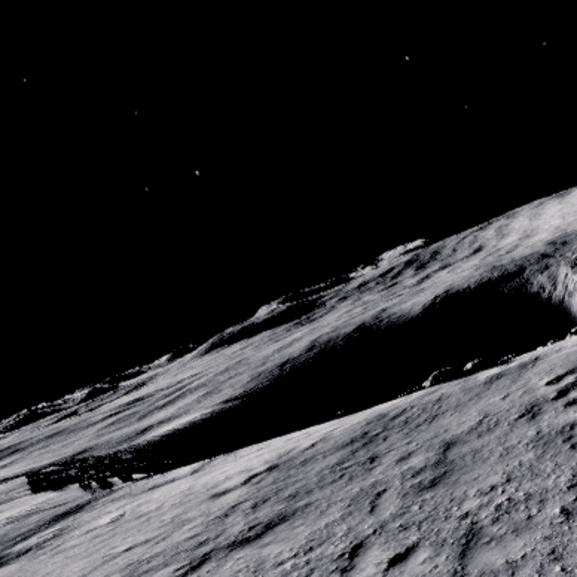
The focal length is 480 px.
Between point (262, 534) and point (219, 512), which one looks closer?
point (262, 534)

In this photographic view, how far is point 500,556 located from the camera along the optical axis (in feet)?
20.0

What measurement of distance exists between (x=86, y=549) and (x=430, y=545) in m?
12.1

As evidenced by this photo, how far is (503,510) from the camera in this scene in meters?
7.14

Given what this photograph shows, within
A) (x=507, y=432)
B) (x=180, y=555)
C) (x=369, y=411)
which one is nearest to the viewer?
(x=507, y=432)

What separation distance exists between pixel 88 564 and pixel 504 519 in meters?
11.8

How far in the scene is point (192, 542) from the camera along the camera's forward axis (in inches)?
460

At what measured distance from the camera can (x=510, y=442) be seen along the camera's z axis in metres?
9.44

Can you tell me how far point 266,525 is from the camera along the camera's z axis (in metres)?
10.7

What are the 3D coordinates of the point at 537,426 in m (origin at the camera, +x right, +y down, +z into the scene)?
(5.53, 3.08, 9.66)

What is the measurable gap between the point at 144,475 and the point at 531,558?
2712 cm

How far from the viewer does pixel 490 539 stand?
259 inches

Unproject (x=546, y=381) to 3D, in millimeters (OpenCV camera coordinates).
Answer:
(7152, 2605, 12148)

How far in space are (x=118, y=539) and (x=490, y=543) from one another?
12.1 metres

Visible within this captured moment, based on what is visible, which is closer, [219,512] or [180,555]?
[180,555]

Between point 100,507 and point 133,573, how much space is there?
31.3ft

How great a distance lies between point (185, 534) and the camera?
12.4m

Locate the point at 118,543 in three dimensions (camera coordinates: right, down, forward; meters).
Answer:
(-4.96, 7.64, 14.11)

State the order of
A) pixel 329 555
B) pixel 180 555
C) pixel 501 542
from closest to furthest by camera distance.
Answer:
1. pixel 501 542
2. pixel 329 555
3. pixel 180 555

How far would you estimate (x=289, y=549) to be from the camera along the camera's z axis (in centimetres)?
908

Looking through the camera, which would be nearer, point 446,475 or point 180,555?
point 446,475

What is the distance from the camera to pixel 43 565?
15059 millimetres

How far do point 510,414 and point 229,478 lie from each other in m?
9.60
